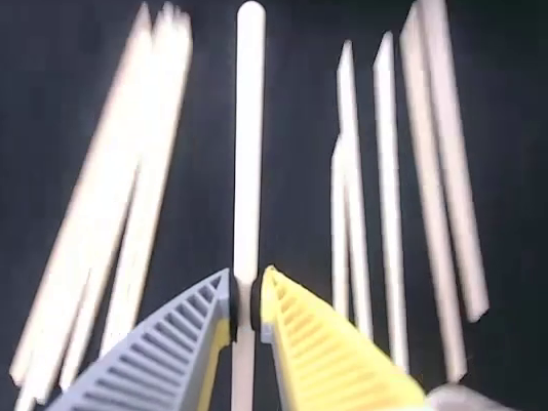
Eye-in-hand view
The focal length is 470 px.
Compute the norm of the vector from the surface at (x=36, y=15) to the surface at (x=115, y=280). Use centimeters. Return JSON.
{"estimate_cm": 15.2}

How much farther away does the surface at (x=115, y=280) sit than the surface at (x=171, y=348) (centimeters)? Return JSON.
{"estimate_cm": 13.7}

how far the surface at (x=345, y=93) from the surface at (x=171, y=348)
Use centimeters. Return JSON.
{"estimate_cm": 20.3}

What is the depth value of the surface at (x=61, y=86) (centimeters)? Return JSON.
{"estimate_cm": 25.0}

